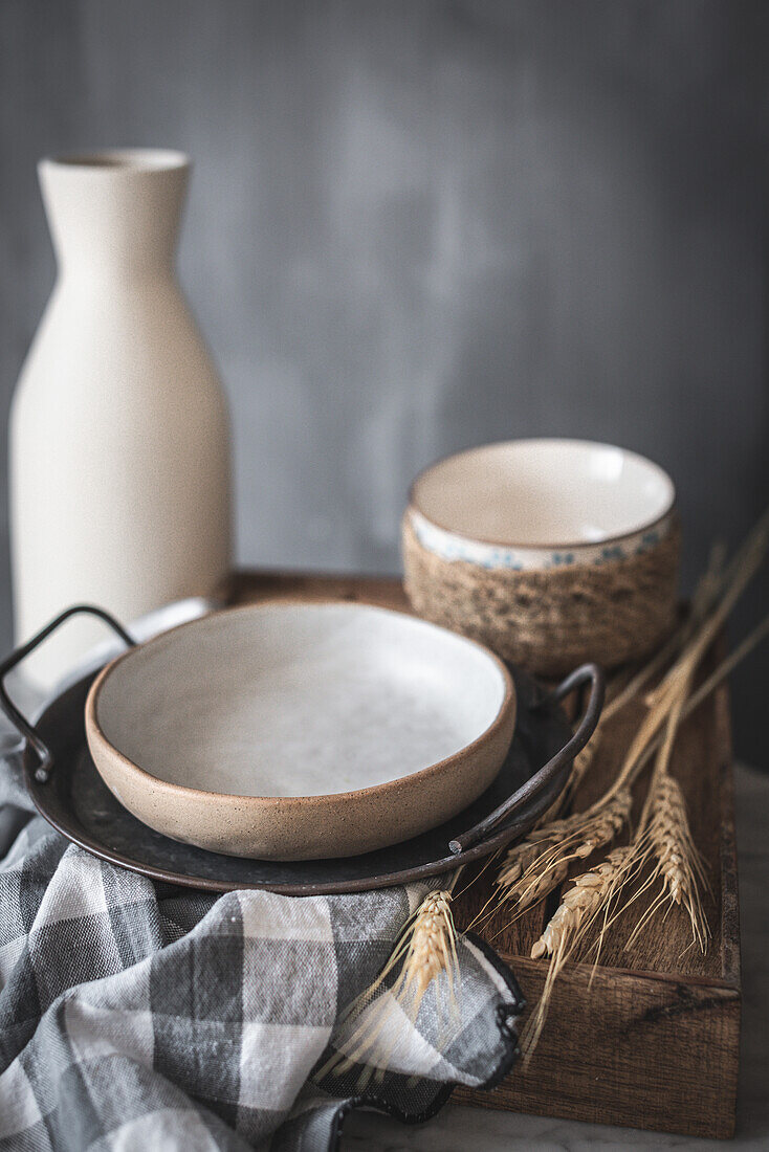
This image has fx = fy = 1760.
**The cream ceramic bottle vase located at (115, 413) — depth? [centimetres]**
90.2 cm.

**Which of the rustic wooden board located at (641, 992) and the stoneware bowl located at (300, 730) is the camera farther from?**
The stoneware bowl.

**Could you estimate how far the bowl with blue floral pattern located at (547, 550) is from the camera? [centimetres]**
83.7 cm.

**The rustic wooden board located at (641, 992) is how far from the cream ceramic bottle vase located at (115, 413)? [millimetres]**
416 mm.

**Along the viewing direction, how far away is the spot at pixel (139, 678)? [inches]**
29.8 in.

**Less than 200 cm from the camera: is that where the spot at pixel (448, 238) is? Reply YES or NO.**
YES.

